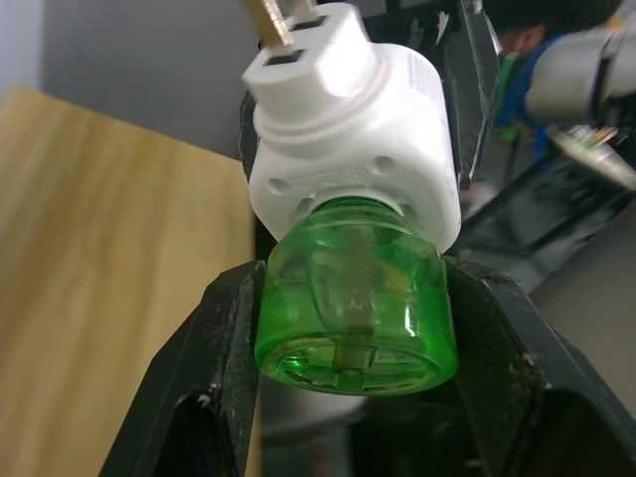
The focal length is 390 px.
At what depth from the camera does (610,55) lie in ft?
0.801

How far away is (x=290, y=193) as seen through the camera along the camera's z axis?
9.3cm

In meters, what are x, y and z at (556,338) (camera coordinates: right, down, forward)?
(0.040, 0.017, 0.064)

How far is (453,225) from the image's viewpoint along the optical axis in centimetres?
8.9

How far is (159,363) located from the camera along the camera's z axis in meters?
0.064

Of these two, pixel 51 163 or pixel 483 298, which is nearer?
pixel 483 298

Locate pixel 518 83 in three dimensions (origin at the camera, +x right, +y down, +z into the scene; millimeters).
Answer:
(152, -116, 292)

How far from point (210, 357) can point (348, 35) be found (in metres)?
0.067

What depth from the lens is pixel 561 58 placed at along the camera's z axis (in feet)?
0.872

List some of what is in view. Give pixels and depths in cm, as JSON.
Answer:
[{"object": "green liquid bottle", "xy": [353, 297], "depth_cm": 7.0}]

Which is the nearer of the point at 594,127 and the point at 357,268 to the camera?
the point at 357,268

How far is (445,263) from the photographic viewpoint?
0.084 m

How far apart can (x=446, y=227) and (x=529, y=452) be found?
46 mm

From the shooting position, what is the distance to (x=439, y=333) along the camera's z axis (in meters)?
0.073

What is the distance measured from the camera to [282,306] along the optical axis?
0.074m

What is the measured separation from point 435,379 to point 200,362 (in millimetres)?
45

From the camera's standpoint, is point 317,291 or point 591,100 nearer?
point 317,291
